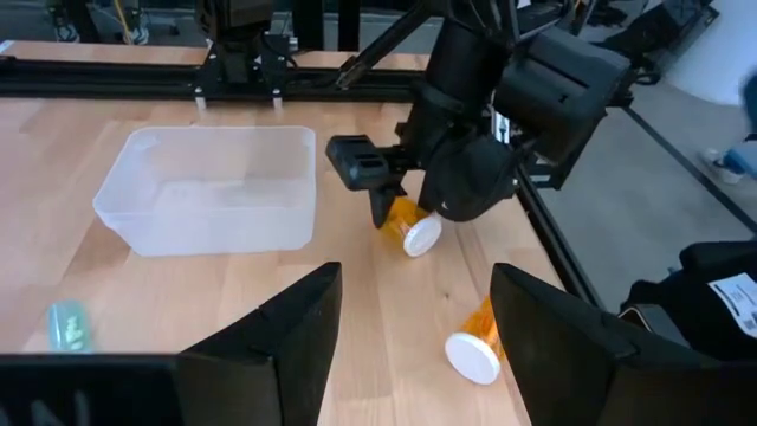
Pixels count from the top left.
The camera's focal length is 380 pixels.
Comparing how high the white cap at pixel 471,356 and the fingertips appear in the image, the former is lower.
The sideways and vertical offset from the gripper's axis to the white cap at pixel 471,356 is 2.3 in to the right and 5.7 in down.
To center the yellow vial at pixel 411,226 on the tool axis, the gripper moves 0.7 in to the right and 3.1 in down.
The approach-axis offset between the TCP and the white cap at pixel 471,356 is 5.6 in.
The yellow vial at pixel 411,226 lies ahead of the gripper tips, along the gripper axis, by 9.8 in.
